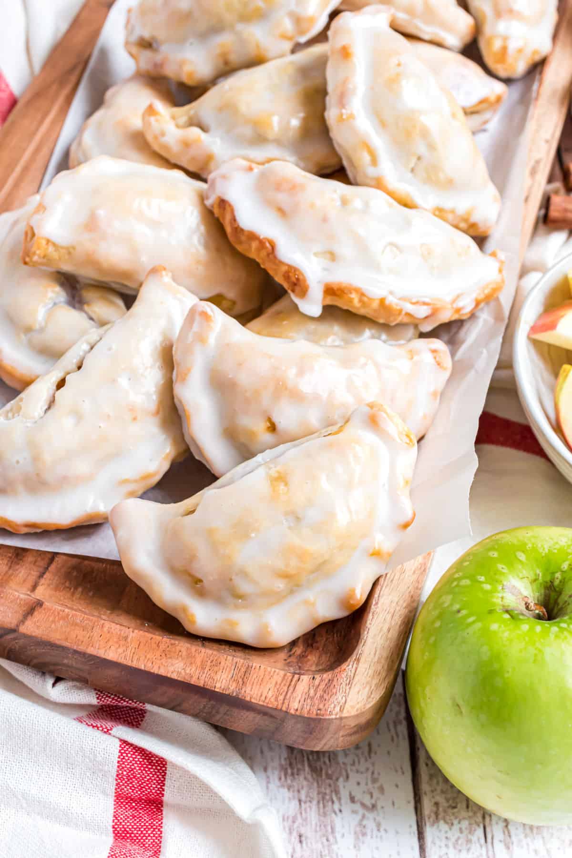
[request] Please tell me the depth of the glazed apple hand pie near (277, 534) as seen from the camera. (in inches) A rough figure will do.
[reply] It's about 15 inches away.
